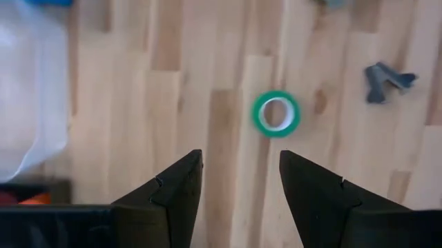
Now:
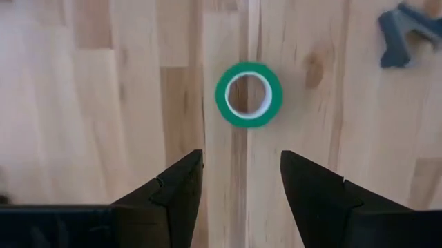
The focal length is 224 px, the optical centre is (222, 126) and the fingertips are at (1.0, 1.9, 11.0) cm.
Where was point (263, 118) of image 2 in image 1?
[284, 132]
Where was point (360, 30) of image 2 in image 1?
[352, 76]
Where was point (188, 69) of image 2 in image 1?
[231, 92]
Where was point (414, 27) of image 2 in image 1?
[387, 78]
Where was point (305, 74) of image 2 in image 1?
[314, 103]
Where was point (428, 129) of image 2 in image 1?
[399, 149]
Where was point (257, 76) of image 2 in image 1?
[282, 101]
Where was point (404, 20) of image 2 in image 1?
[381, 73]
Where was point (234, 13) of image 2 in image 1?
[268, 57]
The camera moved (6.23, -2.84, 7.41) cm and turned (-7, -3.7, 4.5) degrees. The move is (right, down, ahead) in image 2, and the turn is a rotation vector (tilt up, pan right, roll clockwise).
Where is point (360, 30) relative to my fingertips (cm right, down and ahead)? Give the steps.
Match in image 1: (352, 76)
Lens distortion: small, but the parallax is too slight for a reliable depth
Estimated depth ~ 21.6 cm
Right of the camera = (x - centre x) * depth / focal length = (360 - 222) * 21.6 / 224 = 13.3 cm
Down from the camera = (y - centre y) * depth / focal length = (30 - 126) * 21.6 / 224 = -9.3 cm
From the fingertips = (right, down, depth) - fingertips = (13.3, -9.3, 21.6) - (1.0, 1.9, 11.0) = (12.3, -11.2, 10.6) cm
Is that point where the fingertips would close? no
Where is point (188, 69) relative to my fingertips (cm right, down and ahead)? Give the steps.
Match in image 1: (231, 92)
Lens distortion: small
Corrected for the turn = (231, 92) rotated by (7, 3.7, -4.5) degrees = (242, 62)
Shift in x = 242 - 188 = 54 px
Pixels from centre = 242 - 222 = 20 px
Depth = (focal length * move right - pixels from centre * move ahead) / shift = (224 * 6.23 - 20 * 7.41) / 54 = (1395.52 - 148.2) / 54 = 1247.32 / 54 = 23.1 cm
Right of the camera = (x - centre x) * depth / focal length = (188 - 222) * 23.1 / 224 = -3.5 cm
Down from the camera = (y - centre y) * depth / focal length = (69 - 126) * 23.1 / 224 = -5.9 cm
From the fingertips = (right, down, depth) - fingertips = (-3.5, -5.9, 23.1) - (1.0, 1.9, 11.0) = (-4.5, -7.8, 12.1) cm
Is that point where the fingertips would close? no
